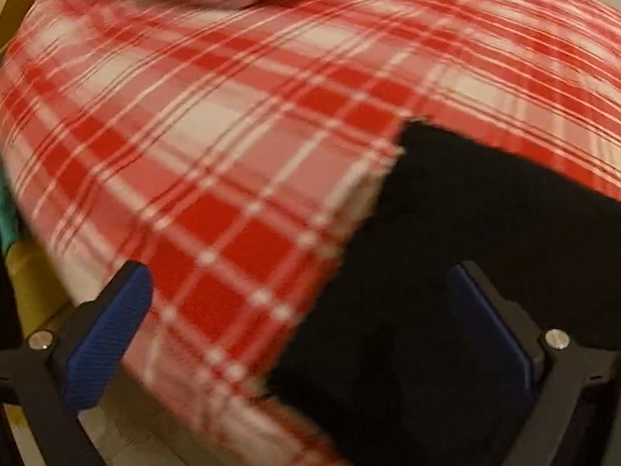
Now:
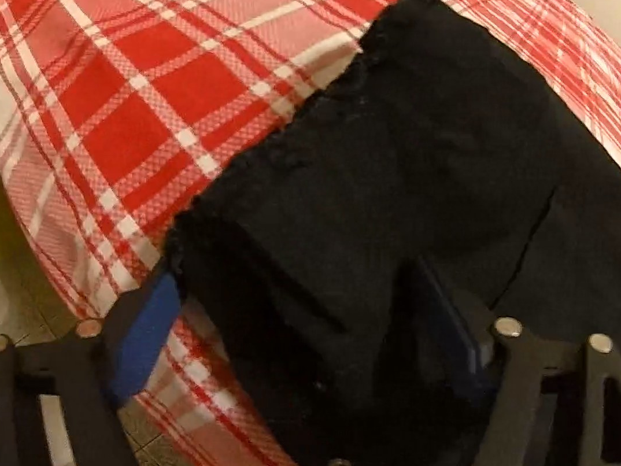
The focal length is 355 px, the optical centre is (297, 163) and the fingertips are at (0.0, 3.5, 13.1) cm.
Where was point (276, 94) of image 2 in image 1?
[320, 239]
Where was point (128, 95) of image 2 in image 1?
[202, 269]
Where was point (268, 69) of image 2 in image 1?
[306, 218]
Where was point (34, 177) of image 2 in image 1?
[140, 340]
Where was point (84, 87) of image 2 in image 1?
[161, 266]
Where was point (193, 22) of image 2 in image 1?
[231, 187]
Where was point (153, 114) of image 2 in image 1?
[229, 283]
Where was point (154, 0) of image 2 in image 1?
[190, 169]
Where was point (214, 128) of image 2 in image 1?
[281, 280]
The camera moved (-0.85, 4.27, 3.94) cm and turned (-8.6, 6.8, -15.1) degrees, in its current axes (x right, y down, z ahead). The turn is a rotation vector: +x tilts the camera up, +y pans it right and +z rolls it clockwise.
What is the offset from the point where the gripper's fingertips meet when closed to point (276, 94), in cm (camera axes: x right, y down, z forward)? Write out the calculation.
Match in image 1: (320, 239)
Lens distortion: small
Without the rotation = (320, 239) rotated by (8.6, -6.8, 15.1) degrees = (265, 183)
Disparity in y = 183 - 94 = 89 px
Pixels from centre = 183 - 163 = 20 px
Depth = (focal length × move down - pixels from centre × move ahead) / disparity = (355 × 4.27 - 20 × 3.94) / 89 = (1515.85 - 78.8) / 89 = 1437.05 / 89 = 16.1 cm
Right of the camera = (x - centre x) × depth / focal length = (276 - 297) × 16.1 / 355 = -1.0 cm
Down from the camera = (y - centre y) × depth / focal length = (94 - 163) × 16.1 / 355 = -3.1 cm
From the fingertips = (right, down, depth) - fingertips = (-1.0, -3.1, 16.1) - (0.0, 3.5, 13.1) = (-1.0, -6.6, 3.0) cm
Between the fingers? no
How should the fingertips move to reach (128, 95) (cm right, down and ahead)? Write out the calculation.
Match in image 1: (202, 269)
Lens distortion: too large to triangulate
Depth by eye ≈ 14.1 cm
Right of the camera ≈ -7.4 cm
Down from the camera ≈ -3.0 cm
From the fingertips = (right, down, depth) - fingertips = (-7.4, -3.0, 14.1) - (0.0, 3.5, 13.1) = (-7.4, -6.5, 1.0) cm
Between the fingers? no
